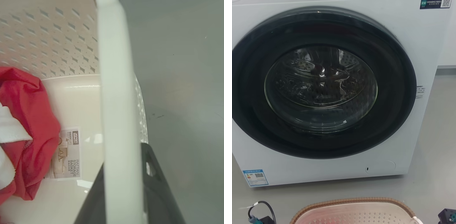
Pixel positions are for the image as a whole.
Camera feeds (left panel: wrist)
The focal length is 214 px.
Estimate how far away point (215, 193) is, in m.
0.324
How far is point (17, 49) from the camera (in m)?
0.189
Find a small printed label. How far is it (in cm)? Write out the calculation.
Position in the image: (69, 153)
Opposite edges: (63, 129), (63, 179)
Size in the image = 179 − 129 = 50 px
True size ≈ 5.5 cm
Distance = focal length × true size ÷ size in the image = 214 × 5.5 ÷ 50 = 23.5 cm
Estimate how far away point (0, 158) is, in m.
0.188
